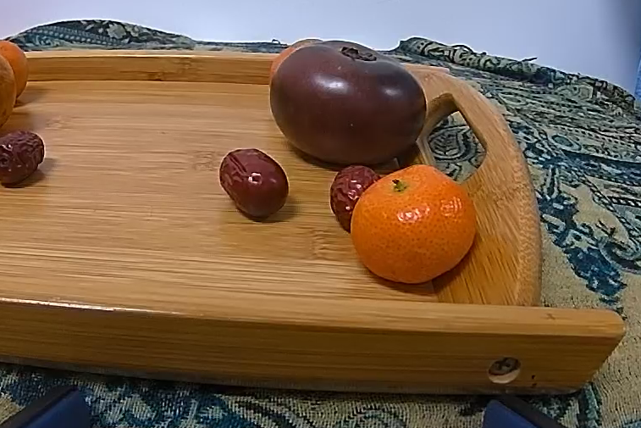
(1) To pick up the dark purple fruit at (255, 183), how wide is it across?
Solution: 20 mm
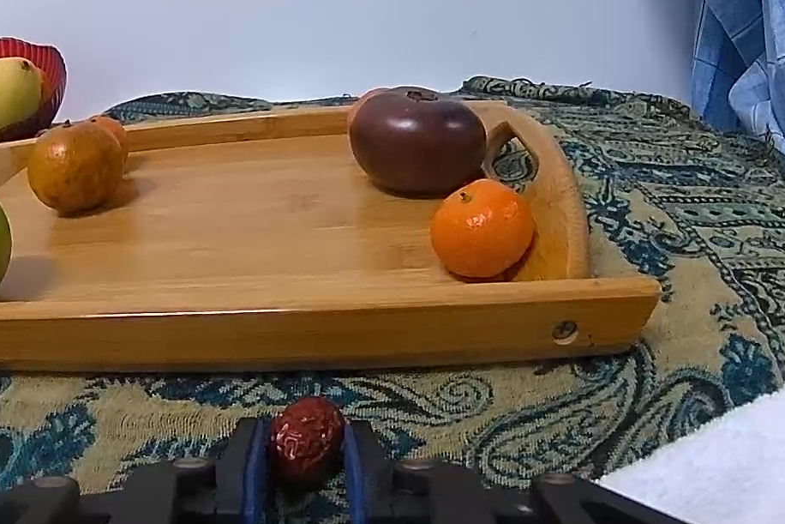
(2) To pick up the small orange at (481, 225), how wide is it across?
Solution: 36 mm
